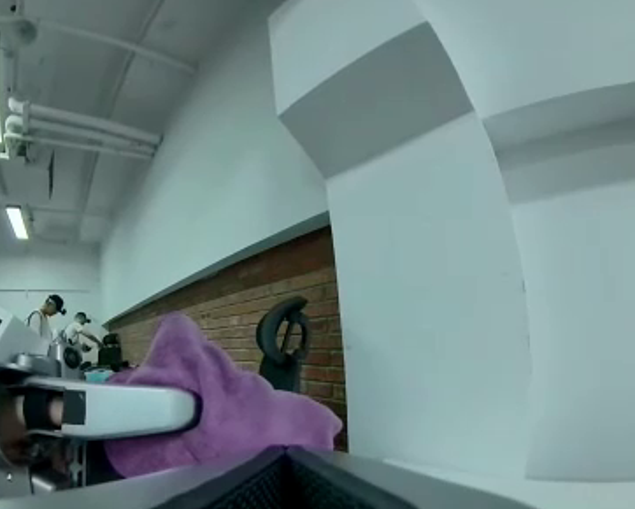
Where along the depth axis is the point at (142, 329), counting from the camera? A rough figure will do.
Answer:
I'd estimate 2.3 m.
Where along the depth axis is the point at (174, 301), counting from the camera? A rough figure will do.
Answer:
I'd estimate 1.8 m.
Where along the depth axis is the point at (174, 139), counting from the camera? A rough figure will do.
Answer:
I'd estimate 1.8 m.
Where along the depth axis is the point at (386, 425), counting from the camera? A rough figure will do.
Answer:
I'd estimate 0.5 m.
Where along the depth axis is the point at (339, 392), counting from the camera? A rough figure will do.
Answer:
I'd estimate 0.8 m.
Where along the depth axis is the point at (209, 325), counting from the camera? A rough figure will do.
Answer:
I'd estimate 1.4 m.
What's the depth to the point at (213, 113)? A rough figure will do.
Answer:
1.4 m from the camera.
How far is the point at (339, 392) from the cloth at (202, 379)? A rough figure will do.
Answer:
They're about 0.8 m apart.
